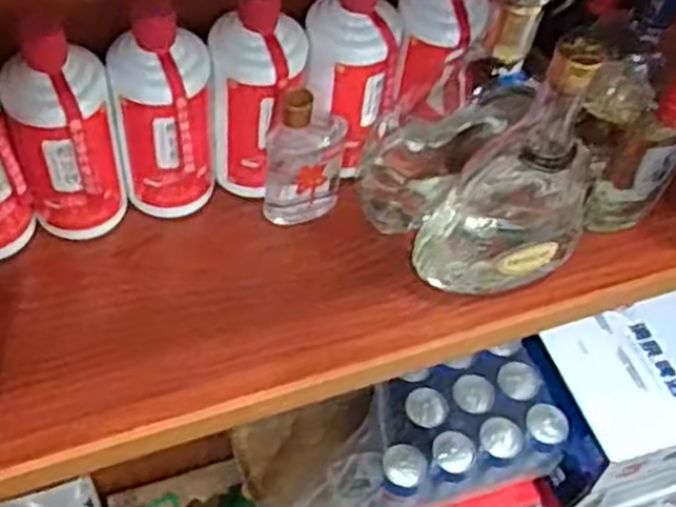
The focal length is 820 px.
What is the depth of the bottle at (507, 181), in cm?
58.3
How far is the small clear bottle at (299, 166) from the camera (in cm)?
65.9
